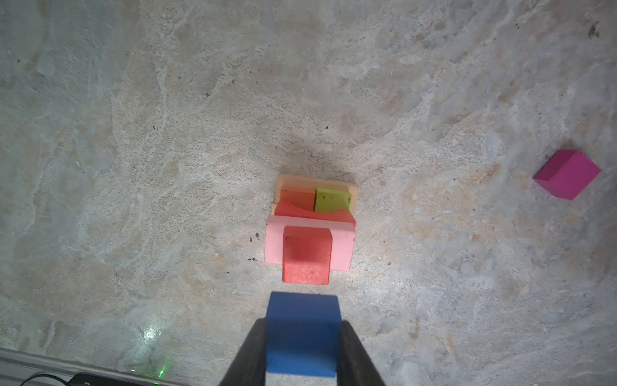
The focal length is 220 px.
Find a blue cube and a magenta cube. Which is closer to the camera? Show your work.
Blue cube: at (303, 317), depth ≈ 7.9 cm
Magenta cube: at (553, 179), depth ≈ 18.6 cm
Depths: 7.9 < 18.6
Answer: blue cube
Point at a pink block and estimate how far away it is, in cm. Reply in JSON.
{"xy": [341, 229], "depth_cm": 14.1}
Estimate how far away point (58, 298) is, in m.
0.259
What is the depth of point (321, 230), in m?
0.137
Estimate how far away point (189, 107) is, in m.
0.194
